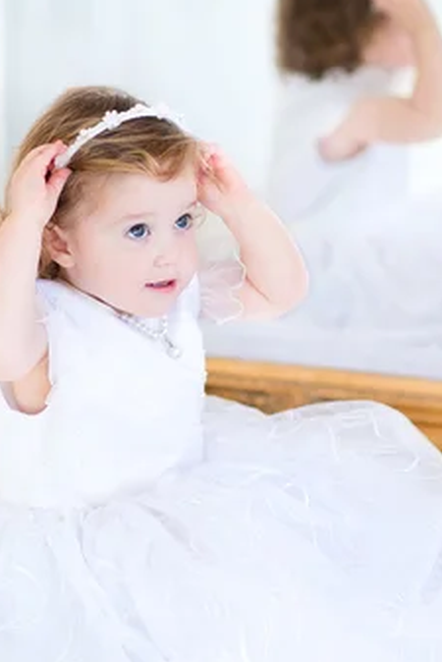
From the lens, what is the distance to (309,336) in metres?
2.10

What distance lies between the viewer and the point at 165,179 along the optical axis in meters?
1.43

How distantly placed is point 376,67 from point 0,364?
2.63 ft

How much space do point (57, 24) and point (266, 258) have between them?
705 mm

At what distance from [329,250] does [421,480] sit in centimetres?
56

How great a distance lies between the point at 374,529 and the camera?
1482 mm

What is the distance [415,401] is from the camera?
6.69 feet

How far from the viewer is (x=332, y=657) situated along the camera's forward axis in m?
1.31

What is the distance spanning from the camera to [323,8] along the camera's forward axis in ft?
6.58

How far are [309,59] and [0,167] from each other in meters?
0.49

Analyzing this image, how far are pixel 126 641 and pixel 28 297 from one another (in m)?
0.32

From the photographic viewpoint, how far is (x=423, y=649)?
1.37m

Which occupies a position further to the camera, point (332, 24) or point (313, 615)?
point (332, 24)

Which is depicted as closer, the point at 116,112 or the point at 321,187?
the point at 116,112

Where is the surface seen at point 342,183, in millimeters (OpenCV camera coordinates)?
(165, -200, 2037)

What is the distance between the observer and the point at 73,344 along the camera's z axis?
147 centimetres

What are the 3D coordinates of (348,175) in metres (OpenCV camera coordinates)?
(0.17, -0.21, 2.03)

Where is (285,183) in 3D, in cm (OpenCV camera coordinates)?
(9, -20, 207)

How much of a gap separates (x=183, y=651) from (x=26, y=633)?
149 mm

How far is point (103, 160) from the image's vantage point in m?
1.42

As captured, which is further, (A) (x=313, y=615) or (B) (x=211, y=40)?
(B) (x=211, y=40)
